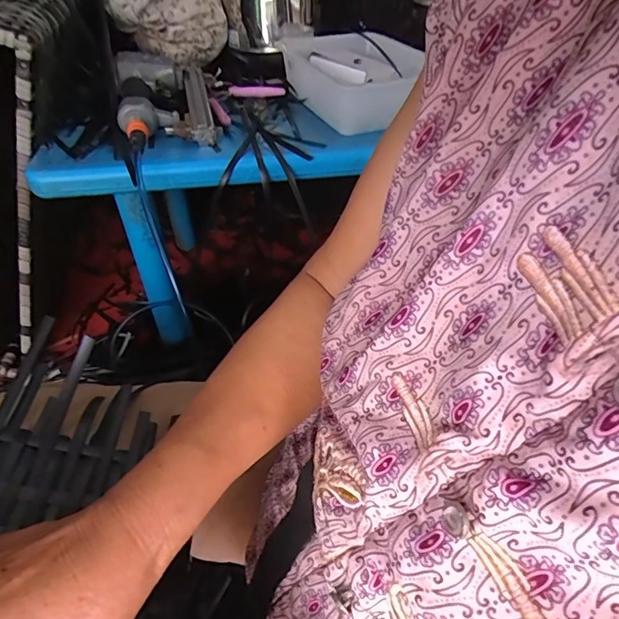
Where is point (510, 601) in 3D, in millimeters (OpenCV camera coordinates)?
(67, 97, 153)

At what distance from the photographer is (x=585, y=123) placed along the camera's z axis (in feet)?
0.484

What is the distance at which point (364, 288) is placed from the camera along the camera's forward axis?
0.762 feet

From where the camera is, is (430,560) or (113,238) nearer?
(430,560)

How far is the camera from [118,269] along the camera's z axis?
1.255m

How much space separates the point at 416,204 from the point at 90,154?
1.956 ft

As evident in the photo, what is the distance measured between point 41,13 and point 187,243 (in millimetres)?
794

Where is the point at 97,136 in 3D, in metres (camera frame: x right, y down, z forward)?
(-0.312, -0.254, 0.666)

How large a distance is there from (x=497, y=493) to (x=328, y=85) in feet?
2.375

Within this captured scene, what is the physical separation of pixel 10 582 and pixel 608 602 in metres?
0.233

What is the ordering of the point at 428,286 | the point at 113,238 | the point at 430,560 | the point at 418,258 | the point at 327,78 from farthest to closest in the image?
the point at 113,238 → the point at 327,78 → the point at 418,258 → the point at 428,286 → the point at 430,560

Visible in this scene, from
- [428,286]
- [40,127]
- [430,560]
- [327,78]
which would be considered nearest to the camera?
[430,560]

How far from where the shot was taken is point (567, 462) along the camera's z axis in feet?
0.450

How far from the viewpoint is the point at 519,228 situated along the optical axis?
0.536 feet

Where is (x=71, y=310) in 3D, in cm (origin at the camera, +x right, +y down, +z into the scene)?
(-61.2, 0.3, 115.1)

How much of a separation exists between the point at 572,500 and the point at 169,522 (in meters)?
0.176

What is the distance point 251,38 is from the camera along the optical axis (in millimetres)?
860

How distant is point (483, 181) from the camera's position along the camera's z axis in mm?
192

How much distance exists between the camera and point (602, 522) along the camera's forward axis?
12.8 centimetres

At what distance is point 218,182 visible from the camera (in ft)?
2.124

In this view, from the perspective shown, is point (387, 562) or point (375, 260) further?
point (375, 260)

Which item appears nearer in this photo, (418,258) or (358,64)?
(418,258)

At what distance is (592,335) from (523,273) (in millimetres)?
34
